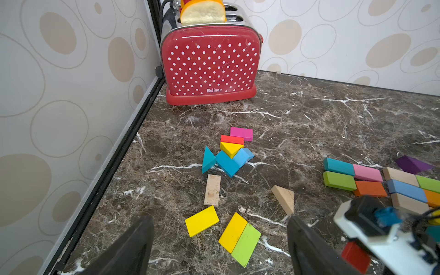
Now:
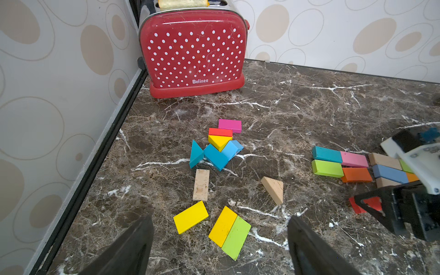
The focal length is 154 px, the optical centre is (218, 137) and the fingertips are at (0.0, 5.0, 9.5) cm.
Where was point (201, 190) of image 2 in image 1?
[212, 195]
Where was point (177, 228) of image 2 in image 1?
[188, 231]
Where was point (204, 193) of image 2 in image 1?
[215, 198]
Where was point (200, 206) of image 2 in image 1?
[210, 210]
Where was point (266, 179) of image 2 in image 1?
[277, 188]
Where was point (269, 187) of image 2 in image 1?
[279, 196]
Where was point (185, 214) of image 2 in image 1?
[196, 218]
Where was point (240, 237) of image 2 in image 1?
[250, 245]
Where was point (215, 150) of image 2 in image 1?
[227, 156]
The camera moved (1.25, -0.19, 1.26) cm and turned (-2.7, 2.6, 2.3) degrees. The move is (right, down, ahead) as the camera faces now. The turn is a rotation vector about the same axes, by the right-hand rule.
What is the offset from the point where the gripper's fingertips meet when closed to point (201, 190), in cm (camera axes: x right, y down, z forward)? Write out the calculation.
Match in image 1: (212, 195)
Lens distortion: small
With the camera's turn undone = (212, 195) rotated by (2.7, -2.6, -2.3) degrees = (207, 187)
Shift in x = 207 - 201 = 6 px, too small to triangulate
Estimated depth: about 31.5 cm
Right of the camera: about -3.4 cm
Down from the camera: about 10.2 cm
From the fingertips = (right, down, depth) - fingertips = (-3.4, 10.2, 31.5) - (0.0, 5.0, 9.5) = (-3.4, 5.2, 22.0) cm
Would the fingertips close on that exact spot? no
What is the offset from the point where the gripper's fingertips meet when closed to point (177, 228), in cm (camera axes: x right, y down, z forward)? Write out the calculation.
Match in image 1: (188, 231)
Lens distortion: small
With the camera's turn undone = (188, 231) rotated by (2.7, -2.6, -2.3) degrees = (185, 223)
Shift in x = 185 - 177 = 8 px, too small to triangulate
Estimated depth: about 28.0 cm
Right of the camera: about -7.4 cm
Down from the camera: about 15.6 cm
From the fingertips = (right, down, depth) - fingertips = (-7.4, 15.6, 28.0) - (0.0, 5.0, 9.5) = (-7.4, 10.6, 18.5) cm
Would the fingertips close on that exact spot? no
